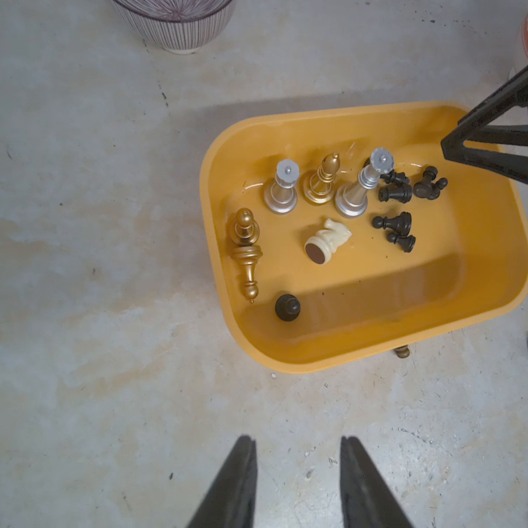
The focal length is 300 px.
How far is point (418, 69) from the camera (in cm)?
31.9
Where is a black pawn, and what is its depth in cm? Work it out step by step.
Pixel: (398, 224)
Endpoints: (372, 224), (411, 224)
Apparent size = 411 - 372 = 39 px
Real size: about 3.3 cm
Distance = focal length * real size / apparent size = 300 * 3.3 / 39 = 25.4 cm
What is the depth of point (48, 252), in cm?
22.1
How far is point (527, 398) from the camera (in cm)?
28.2
